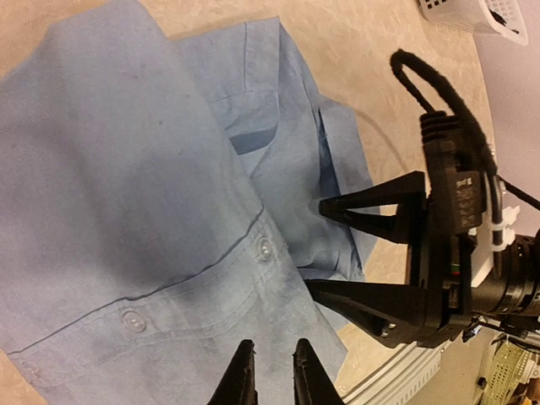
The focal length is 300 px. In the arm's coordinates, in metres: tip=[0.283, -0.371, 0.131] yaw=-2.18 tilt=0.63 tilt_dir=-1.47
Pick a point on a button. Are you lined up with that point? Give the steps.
Button: at (133, 321)
Going straight down, the gripper lands at: (217, 296)
Gap right in the picture ≈ -0.044 m
Gap up in the picture ≈ -0.010 m
Picture right, in the arm's axes = (cos(yaw), sin(yaw)) = (cos(-2.18), sin(-2.18)) = (-0.572, -0.820)
Picture up, in the arm's axes = (-sin(yaw), cos(yaw)) = (0.820, -0.572)
Move = gap right × picture right + gap up × picture up = -0.044 × (-0.572, -0.820) + (-0.010) × (0.820, -0.572) = (0.017, 0.042) m
New position = tip + move = (0.283, -0.371) + (0.017, 0.042) = (0.300, -0.329) m
Length of the move = √(0.017² + 0.042²) = 0.045 m
Lined up (within 0.02 m)? 0.045 ≥ 0.02, so no
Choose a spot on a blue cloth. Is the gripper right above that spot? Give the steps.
Blue cloth: at (167, 168)
Going straight down, the gripper lands at: (217, 296)
Gap right in the picture ≈ -0.020 m
Gap up in the picture ≈ 0.067 m
Picture right, in the arm's axes = (cos(yaw), sin(yaw)) = (cos(-2.18), sin(-2.18)) = (-0.572, -0.820)
Picture up, in the arm's axes = (-sin(yaw), cos(yaw)) = (0.820, -0.572)
Move = gap right × picture right + gap up × picture up = -0.020 × (-0.572, -0.820) + 0.067 × (0.820, -0.572) = (0.066, -0.022) m
New position = tip + move = (0.283, -0.371) + (0.066, -0.022) = (0.349, -0.393) m
Length of the move = √(0.066² + (-0.022)²) = 0.070 m
Lined up (within 0.02 m)? 0.070 ≥ 0.02, so no
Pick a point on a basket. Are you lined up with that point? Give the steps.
Basket: at (471, 16)
Going straight down, the gripper lands at: (217, 296)
Gap right in the picture ≈ 0.295 m
Gap up in the picture ≈ 0.257 m
Picture right, in the arm's axes = (cos(yaw), sin(yaw)) = (cos(-2.18), sin(-2.18)) = (-0.572, -0.820)
Picture up, in the arm's axes = (-sin(yaw), cos(yaw)) = (0.820, -0.572)
Move = gap right × picture right + gap up × picture up = 0.295 × (-0.572, -0.820) + 0.257 × (0.820, -0.572) = (0.042, -0.389) m
New position = tip + move = (0.283, -0.371) + (0.042, -0.389) = (0.325, -0.760) m
Length of the move = √(0.042² + (-0.389)²) = 0.391 m
Lined up (within 0.02 m)? 0.391 ≥ 0.02, so no
